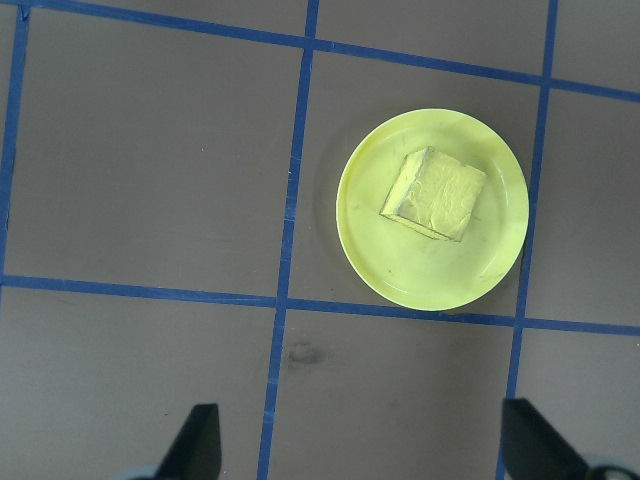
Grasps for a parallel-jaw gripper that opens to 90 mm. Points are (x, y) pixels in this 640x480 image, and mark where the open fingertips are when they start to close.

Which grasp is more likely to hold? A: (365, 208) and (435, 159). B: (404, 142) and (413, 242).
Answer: B

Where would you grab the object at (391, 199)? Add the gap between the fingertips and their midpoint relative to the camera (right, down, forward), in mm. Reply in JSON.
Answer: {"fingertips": [[386, 176], [471, 217]], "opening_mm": 87, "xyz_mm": [93, -37, 407]}

